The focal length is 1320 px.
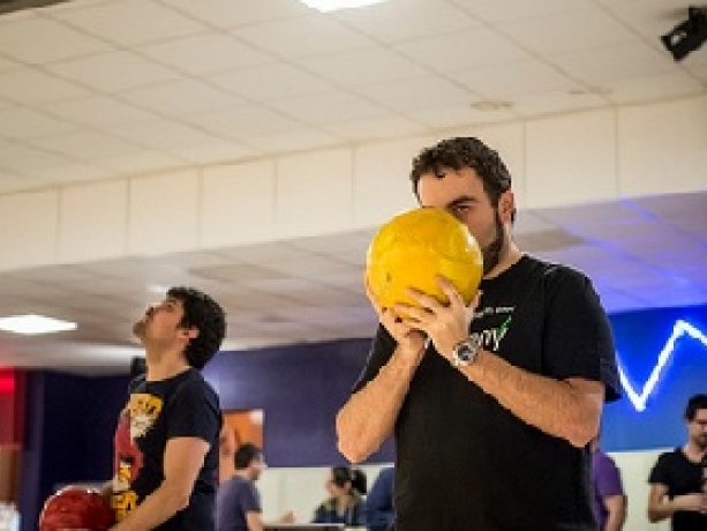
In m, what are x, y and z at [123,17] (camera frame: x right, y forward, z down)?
(-0.96, 5.53, -1.04)

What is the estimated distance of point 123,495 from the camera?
3.93m

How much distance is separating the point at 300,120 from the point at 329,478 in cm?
566

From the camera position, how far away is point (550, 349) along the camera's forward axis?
2.37 meters

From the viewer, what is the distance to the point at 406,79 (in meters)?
6.37

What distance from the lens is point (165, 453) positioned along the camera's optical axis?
387 centimetres

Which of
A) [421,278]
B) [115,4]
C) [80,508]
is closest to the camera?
[421,278]

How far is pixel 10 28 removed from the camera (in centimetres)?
563

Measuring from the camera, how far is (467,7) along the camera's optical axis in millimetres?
5422

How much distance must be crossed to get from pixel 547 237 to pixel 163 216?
2.40 m

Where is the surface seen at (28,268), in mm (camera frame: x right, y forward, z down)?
(-2167, 8765, 19)

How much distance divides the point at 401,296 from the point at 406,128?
5.15 meters

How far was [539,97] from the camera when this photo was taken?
22.0 ft

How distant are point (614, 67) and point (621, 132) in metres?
0.73

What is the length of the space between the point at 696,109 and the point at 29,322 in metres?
6.33

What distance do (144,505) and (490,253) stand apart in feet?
5.72

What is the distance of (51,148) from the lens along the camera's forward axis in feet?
24.9

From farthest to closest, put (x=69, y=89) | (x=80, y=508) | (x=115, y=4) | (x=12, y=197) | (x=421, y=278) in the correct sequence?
(x=12, y=197) → (x=69, y=89) → (x=115, y=4) → (x=80, y=508) → (x=421, y=278)

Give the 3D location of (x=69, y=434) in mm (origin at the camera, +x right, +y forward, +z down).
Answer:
(-3154, 14625, 1878)

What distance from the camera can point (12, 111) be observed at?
682 cm

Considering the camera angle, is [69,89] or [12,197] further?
[12,197]

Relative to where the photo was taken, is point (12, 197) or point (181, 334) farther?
point (12, 197)

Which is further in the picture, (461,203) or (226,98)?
(226,98)
